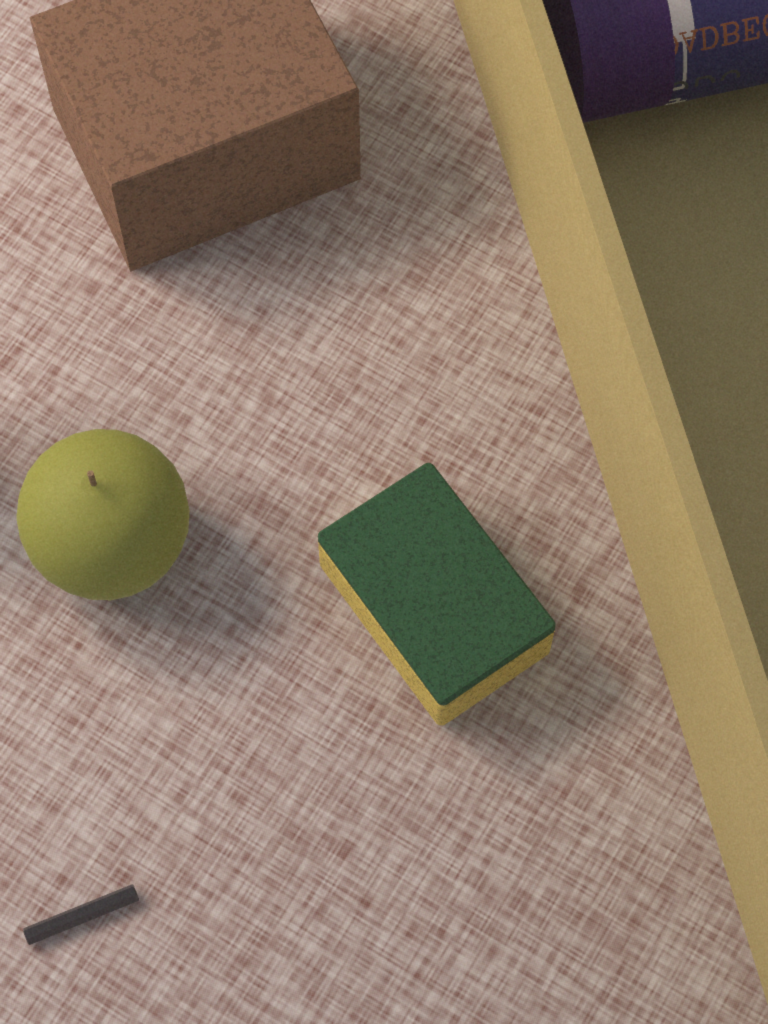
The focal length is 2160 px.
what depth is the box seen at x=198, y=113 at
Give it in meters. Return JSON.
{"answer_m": 0.883}
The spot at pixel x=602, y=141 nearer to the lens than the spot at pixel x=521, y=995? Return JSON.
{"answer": false}
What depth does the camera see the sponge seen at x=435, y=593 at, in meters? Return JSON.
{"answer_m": 0.845}
